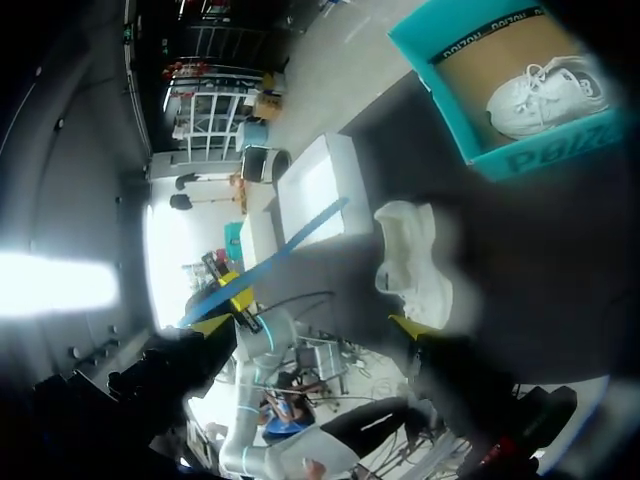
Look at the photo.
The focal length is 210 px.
Ranking the shoe at pixel [415, 266] and point [248, 155] by depth, the farther comes out as point [248, 155].
The segment joining point [133, 217] and the shoe at pixel [415, 266] has a length of 17.3 feet.
The camera is separated from point [283, 168] by 5.1 feet.
Between point [163, 125] and point [283, 168], the distance is 14.0 feet.
distance from point [133, 202] to point [338, 394] is roughly 17.9 feet
Looking through the camera, point [133, 217] is about 11.3 feet away.
